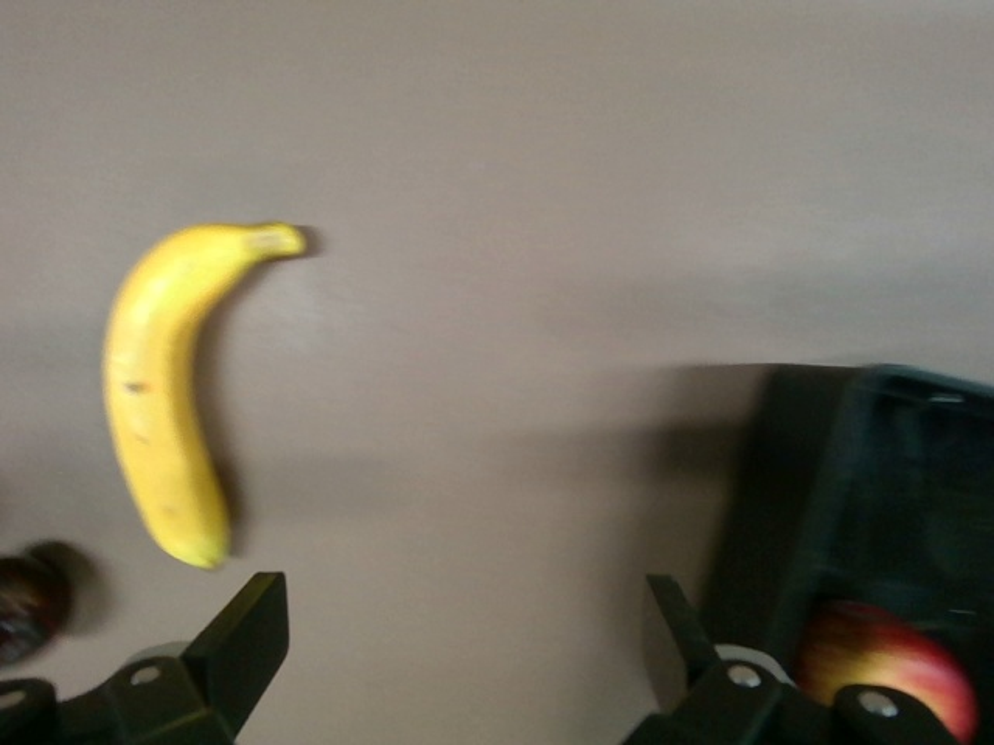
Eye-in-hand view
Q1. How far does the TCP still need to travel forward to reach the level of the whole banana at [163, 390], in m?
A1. 0.142 m

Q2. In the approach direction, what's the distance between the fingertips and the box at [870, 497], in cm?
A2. 17.4 cm

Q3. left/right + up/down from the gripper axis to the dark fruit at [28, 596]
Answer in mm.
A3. Left: 237 mm and down: 64 mm

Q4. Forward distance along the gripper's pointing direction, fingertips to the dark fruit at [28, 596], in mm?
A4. 142 mm

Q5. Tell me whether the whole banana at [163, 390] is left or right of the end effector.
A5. Left

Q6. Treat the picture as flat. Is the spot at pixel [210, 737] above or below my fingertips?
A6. Below

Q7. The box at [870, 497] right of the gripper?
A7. Yep

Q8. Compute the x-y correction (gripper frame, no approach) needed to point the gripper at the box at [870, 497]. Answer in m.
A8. Right: 0.219 m and down: 0.020 m

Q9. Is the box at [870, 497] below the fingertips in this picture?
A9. Nope

